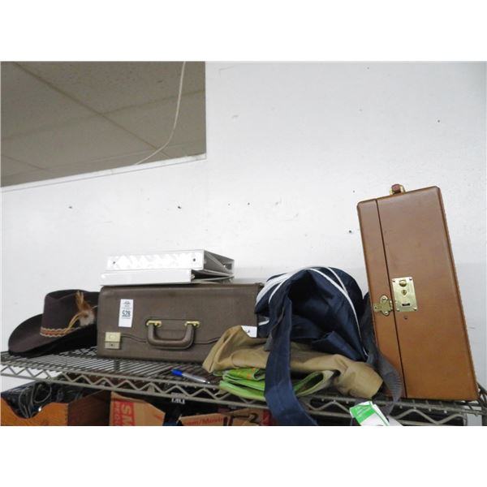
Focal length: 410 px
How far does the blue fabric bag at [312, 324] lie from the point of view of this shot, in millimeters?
Maybe 941mm.
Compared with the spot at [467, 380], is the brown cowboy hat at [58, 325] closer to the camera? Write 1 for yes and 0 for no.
0
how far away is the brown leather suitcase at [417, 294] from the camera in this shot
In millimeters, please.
Depth: 793mm.
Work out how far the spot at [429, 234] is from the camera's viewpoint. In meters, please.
It's 0.793m away.
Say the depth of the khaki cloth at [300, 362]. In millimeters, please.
I'd say 848mm.
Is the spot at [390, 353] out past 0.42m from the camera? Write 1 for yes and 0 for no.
1
